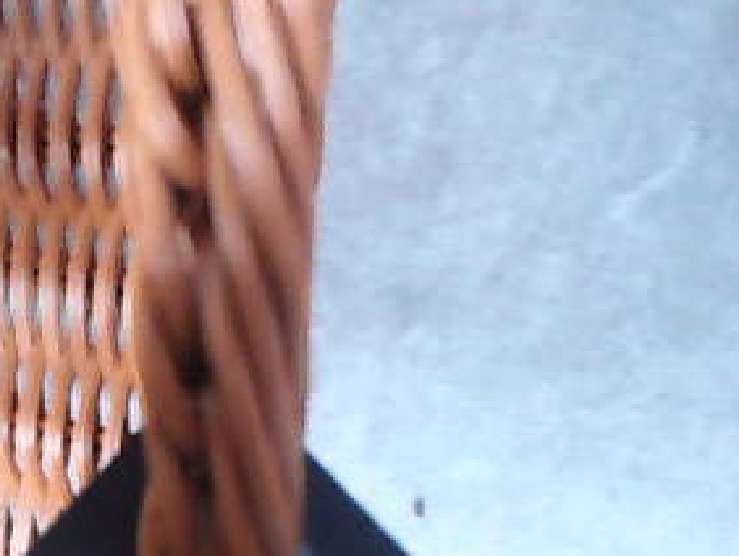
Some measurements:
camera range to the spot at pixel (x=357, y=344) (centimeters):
29.4
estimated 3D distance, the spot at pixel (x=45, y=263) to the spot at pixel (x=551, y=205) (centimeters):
14.2
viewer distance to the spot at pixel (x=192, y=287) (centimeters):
8.9
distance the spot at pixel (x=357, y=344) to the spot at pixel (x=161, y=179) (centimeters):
20.8
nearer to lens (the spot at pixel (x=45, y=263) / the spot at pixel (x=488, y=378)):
spot at pixel (x=45, y=263)
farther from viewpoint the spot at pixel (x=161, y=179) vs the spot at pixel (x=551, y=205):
spot at pixel (x=551, y=205)
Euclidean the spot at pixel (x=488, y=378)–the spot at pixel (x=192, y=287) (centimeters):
20.4
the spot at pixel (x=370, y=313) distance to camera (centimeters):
29.2
